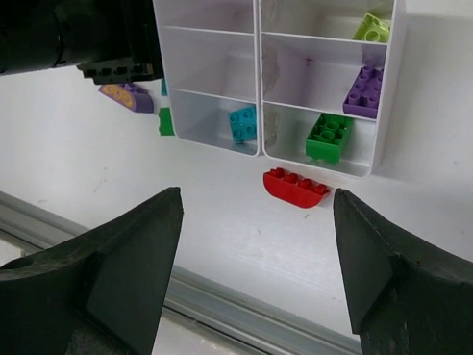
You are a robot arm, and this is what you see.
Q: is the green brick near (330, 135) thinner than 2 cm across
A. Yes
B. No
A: B. No
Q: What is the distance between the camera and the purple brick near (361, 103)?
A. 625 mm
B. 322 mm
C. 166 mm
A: B. 322 mm
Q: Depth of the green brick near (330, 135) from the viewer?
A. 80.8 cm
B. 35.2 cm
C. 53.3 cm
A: B. 35.2 cm
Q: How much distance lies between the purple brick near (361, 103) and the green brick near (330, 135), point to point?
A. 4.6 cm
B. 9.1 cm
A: A. 4.6 cm
